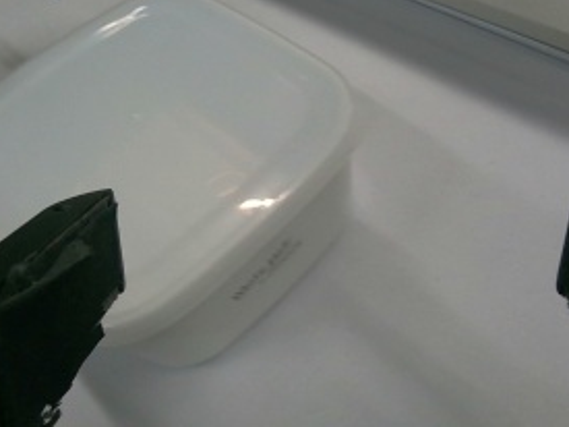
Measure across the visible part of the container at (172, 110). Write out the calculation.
Physical size ~ 13.2 cm
Edges: (54, 48), (295, 280)
Size in the image = sqrt((295 - 54)**2 + (280 - 48)**2) = 335 px
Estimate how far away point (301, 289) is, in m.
0.177
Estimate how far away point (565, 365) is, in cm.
14.9
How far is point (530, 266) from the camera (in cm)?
16.9
